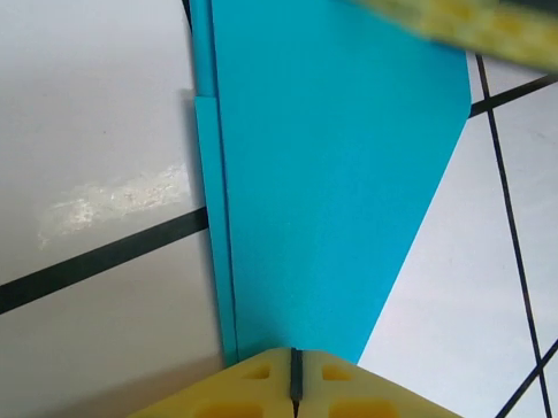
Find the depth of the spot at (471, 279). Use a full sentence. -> From the lens, the spot at (471, 279) is about 14 centimetres away.
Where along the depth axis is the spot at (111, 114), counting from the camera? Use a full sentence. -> Measured from the camera, the spot at (111, 114) is 8 centimetres away.
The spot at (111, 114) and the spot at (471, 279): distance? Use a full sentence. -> As the crow flies, the spot at (111, 114) to the spot at (471, 279) is 12 centimetres.
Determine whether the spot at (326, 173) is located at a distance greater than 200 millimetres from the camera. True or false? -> false
